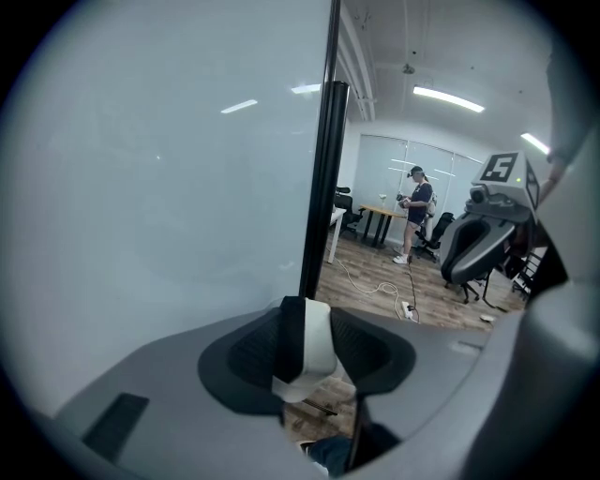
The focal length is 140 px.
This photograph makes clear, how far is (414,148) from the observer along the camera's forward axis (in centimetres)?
228.8

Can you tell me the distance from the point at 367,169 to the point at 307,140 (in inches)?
140.85

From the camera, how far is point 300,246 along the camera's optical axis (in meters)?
0.145

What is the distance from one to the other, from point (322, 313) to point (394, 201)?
3.595 metres

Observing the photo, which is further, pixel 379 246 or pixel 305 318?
pixel 379 246

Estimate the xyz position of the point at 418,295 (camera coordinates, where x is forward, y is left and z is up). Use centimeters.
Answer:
(144.5, -151.0, -73.0)

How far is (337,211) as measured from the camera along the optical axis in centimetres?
158.0

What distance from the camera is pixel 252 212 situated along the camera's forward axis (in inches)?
2.95

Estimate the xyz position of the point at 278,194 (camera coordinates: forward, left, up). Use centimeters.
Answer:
(9.1, 1.5, 3.0)

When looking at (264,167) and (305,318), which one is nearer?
(264,167)

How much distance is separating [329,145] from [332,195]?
0.176ft

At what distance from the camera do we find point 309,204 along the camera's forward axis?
0.141m

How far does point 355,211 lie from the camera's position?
3346 mm

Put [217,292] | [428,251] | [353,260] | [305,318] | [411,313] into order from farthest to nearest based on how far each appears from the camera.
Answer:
[428,251] → [353,260] → [411,313] → [305,318] → [217,292]

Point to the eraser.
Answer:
(305, 349)

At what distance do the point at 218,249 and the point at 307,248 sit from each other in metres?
0.114

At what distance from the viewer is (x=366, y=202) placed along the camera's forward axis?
3172 mm

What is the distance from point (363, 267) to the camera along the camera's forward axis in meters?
1.938
